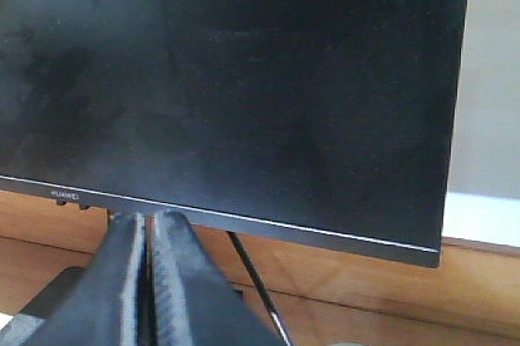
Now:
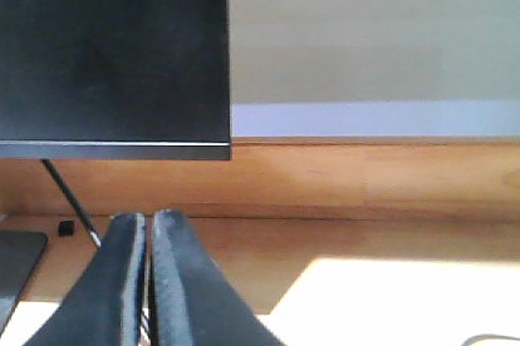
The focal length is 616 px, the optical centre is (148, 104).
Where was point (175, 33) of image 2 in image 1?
[391, 129]
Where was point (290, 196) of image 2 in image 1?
[486, 308]
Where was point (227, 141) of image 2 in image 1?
[437, 248]
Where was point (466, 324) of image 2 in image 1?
out of view
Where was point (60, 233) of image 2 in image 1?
hidden
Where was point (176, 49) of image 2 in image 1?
[390, 146]
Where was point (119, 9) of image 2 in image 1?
[335, 99]
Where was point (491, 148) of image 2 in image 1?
out of view
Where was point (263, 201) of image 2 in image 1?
[453, 308]
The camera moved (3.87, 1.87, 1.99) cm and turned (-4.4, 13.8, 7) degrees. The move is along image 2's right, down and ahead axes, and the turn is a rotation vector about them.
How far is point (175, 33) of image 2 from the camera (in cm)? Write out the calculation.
In image 1: (391, 129)
Lens distortion: small
With the camera's turn undone = (391, 129) rotated by (4.4, -13.8, -7) degrees = (230, 62)
Shift in x = 230 - 175 = 55 px
Pixels from centre = 230 - 148 = 82 px
Depth = (focal length * move right - pixels from centre * move ahead) / shift = (616 * 3.87 - 82 * 1.99) / 55 = (2383.92 - 163.18) / 55 = 2220.74 / 55 = 40.4 cm
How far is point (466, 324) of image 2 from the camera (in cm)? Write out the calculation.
In image 1: out of view, so can't triangulate
Estimated depth ~ 47.2 cm
